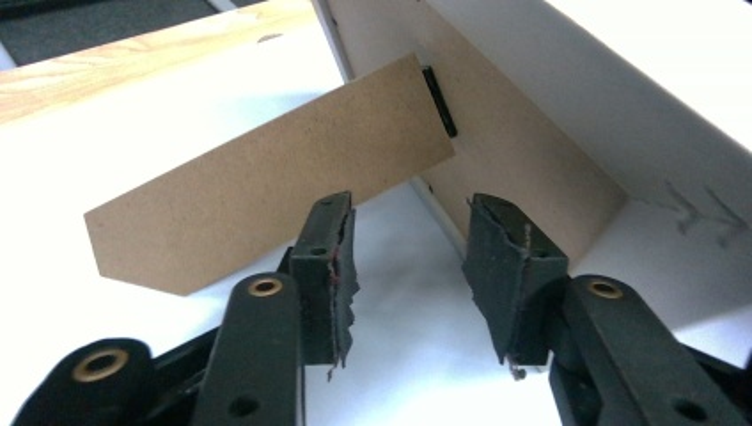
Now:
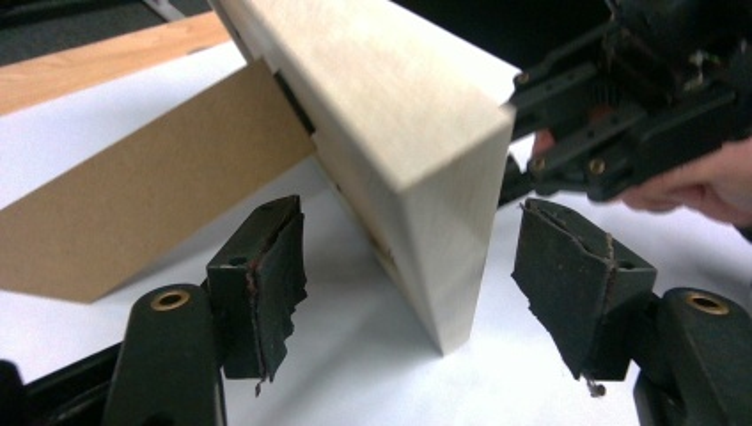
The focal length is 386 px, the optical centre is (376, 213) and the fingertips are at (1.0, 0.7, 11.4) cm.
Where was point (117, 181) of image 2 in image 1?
[235, 177]
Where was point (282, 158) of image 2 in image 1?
[416, 160]
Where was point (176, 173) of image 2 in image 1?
[297, 169]
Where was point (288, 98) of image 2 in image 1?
[434, 97]
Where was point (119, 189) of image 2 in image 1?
[235, 184]
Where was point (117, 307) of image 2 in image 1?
[211, 300]
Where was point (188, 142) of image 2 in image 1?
[317, 140]
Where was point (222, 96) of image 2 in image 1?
[362, 93]
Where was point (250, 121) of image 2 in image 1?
[389, 120]
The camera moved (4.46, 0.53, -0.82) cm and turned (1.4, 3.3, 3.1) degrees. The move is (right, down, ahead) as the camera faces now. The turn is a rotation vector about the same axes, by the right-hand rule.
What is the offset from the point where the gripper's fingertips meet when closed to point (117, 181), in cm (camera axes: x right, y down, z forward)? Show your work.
Same point in image 1: (235, 177)
Lens distortion: small
With the camera's turn undone = (235, 177) rotated by (-1.4, -3.3, -3.1) degrees = (208, 194)
Shift in x = 208 - 117 = 91 px
Pixels from centre = 208 - 376 = -168 px
Depth = (focal length × move right - pixels from centre × move ahead) / shift = (386 × 4.46 - (-168) × (-0.82)) / 91 = (1721.56 - 137.76) / 91 = 1583.8 / 91 = 17.4 cm
Right of the camera = (x - centre x) × depth / focal length = (117 - 376) × 17.4 / 386 = -11.7 cm
Down from the camera = (y - centre y) × depth / focal length = (181 - 213) × 17.4 / 386 = -1.4 cm
Offset = (right, down, depth) - fingertips = (-11.7, -1.4, 17.4) - (1.0, 0.7, 11.4) = (-12.7, -2.1, 6.0) cm
Would closing now pinch that exact spot? no
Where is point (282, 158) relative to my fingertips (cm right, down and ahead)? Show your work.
Same point in image 1: (416, 160)
Lens distortion: small
With the camera's turn undone = (416, 160) rotated by (-1.4, -3.3, -3.1) degrees = (391, 168)
Shift in x = 391 - 282 = 109 px
Pixels from centre = 391 - 376 = 15 px
Depth = (focal length × move right - pixels from centre × move ahead) / shift = (386 × 4.46 - 15 × (-0.82)) / 109 = (1721.56 - (-12.3)) / 109 = 1733.86 / 109 = 15.9 cm
Right of the camera = (x - centre x) × depth / focal length = (282 - 376) × 15.9 / 386 = -3.9 cm
Down from the camera = (y - centre y) × depth / focal length = (158 - 213) × 15.9 / 386 = -2.3 cm
Offset = (right, down, depth) - fingertips = (-3.9, -2.3, 15.9) - (1.0, 0.7, 11.4) = (-4.9, -3.0, 4.5) cm
Would closing now pinch that exact spot? no
